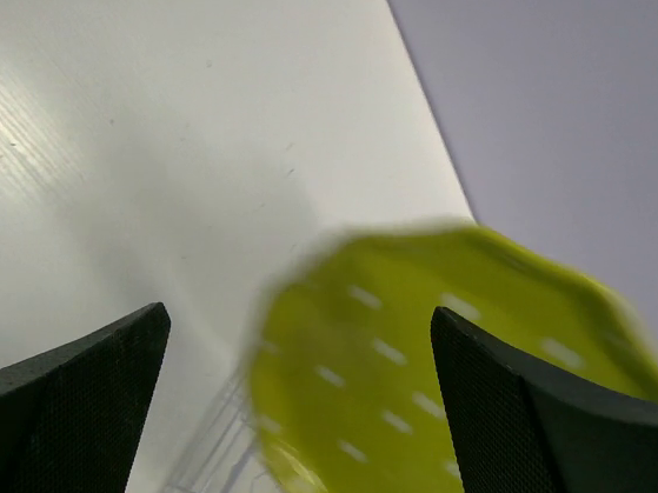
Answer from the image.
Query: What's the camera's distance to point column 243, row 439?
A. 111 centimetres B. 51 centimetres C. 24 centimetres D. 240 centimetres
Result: B.
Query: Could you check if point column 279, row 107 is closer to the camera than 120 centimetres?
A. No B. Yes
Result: B.
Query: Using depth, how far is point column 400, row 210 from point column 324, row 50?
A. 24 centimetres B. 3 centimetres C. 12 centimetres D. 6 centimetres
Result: A.
